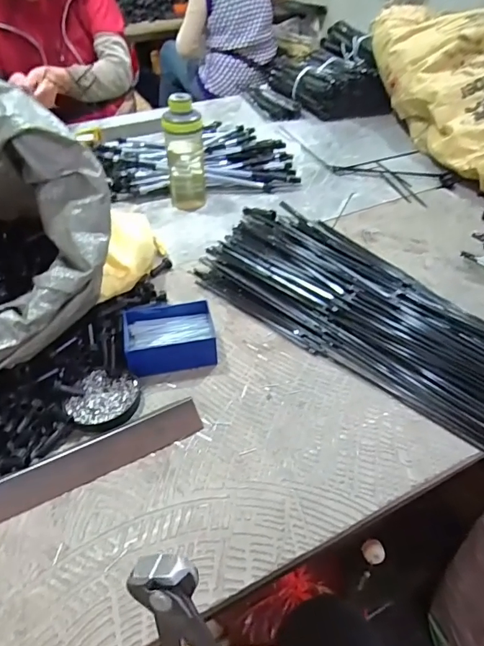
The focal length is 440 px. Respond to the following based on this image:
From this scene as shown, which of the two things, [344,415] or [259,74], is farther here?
[259,74]

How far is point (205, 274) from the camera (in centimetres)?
71.6

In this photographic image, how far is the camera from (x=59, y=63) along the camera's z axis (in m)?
1.431

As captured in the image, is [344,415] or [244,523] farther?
[344,415]

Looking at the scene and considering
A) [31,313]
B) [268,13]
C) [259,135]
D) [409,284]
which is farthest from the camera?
[268,13]

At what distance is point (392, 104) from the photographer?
1.230 m

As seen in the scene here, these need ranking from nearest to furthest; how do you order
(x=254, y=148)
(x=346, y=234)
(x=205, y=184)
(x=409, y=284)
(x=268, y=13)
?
(x=409, y=284) < (x=346, y=234) < (x=205, y=184) < (x=254, y=148) < (x=268, y=13)

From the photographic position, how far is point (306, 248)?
2.272 ft

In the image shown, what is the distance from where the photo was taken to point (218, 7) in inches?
87.77

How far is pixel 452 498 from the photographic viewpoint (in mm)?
1174

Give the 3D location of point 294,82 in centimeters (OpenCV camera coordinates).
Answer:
(16.3, -74.8, 138.3)

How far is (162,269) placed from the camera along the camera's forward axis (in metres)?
0.728

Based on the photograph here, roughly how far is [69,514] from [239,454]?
0.171 metres

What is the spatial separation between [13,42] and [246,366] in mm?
1408

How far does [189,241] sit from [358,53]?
3.500ft

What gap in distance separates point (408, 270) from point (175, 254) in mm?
394

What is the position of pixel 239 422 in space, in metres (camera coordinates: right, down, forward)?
(-0.002, 0.110, 0.493)

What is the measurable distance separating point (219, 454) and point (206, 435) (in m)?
0.028

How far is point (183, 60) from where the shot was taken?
2.502 meters

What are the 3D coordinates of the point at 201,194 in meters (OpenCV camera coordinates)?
(-0.082, -0.259, 0.894)

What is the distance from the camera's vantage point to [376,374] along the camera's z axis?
53.9 cm

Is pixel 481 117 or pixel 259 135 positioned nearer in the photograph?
pixel 481 117

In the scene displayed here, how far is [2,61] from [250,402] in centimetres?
145.3
